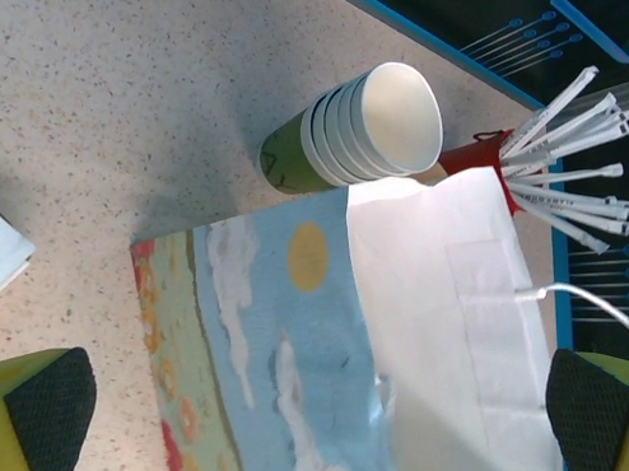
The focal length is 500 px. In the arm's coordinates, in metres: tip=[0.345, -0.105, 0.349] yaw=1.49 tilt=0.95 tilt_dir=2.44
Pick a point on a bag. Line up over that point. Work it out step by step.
Bag: at (288, 373)
Spot straight below the gripper: (23, 333)
Gap right in the picture ≈ 0.077 m
Gap up in the picture ≈ -0.013 m
Picture right, in the arm's axes = (cos(yaw), sin(yaw)) = (cos(1.49), sin(1.49)) = (0.081, 0.997)
Picture up, in the arm's axes = (-sin(yaw), cos(yaw)) = (-0.997, 0.081)
Move = gap right · picture right + gap up · picture up = 0.077 · (0.081, 0.997) + (-0.013) · (-0.997, 0.081) = (0.019, 0.076) m
Goal = tip + move = (0.345, -0.105) + (0.019, 0.076) = (0.364, -0.029) m
Length of the move = √(0.019² + 0.076²) = 0.078 m
Already lined up (within 0.02 m)? 0.078 ≥ 0.02, so no
